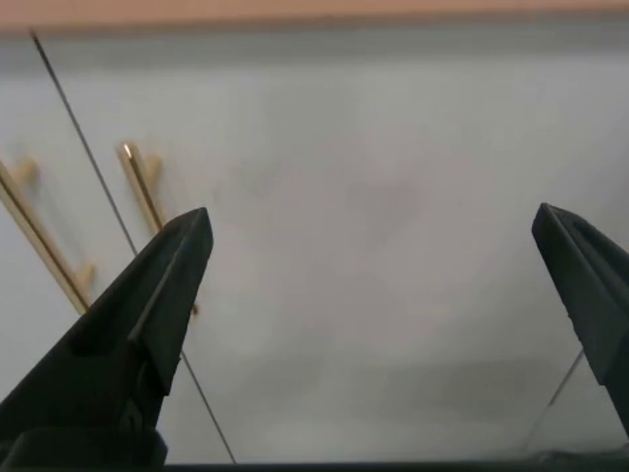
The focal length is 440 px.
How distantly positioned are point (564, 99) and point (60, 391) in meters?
0.293

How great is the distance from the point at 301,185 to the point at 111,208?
13.7cm

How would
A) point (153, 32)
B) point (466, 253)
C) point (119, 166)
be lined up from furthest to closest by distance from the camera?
point (466, 253)
point (119, 166)
point (153, 32)

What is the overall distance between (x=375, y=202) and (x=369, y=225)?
0.89 inches

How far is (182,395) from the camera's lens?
0.510 m

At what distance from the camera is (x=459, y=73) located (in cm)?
24.5

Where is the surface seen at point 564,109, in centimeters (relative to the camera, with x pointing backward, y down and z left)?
(-26.1, -8.1, -16.0)

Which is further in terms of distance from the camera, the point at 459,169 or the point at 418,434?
the point at 418,434

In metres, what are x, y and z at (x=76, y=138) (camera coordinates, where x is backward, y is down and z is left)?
(-0.275, -0.060, 0.147)

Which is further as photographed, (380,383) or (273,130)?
(380,383)

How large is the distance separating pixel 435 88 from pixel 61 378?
9.45 inches

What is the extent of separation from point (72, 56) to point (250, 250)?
17.2 centimetres

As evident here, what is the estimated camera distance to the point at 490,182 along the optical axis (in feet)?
0.988

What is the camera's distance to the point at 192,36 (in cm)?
23.2

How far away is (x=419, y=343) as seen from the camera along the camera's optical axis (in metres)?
0.445

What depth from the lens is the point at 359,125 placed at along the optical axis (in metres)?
0.269

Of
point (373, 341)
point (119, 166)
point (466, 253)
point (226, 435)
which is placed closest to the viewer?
point (119, 166)

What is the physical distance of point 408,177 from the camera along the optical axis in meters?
0.297

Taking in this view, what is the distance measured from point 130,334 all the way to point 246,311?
323 mm

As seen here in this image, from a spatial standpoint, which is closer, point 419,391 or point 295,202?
point 295,202

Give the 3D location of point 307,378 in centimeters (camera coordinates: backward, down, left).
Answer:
(-49.0, 16.2, 0.6)

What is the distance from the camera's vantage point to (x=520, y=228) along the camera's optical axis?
332 mm

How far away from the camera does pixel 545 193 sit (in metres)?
0.309
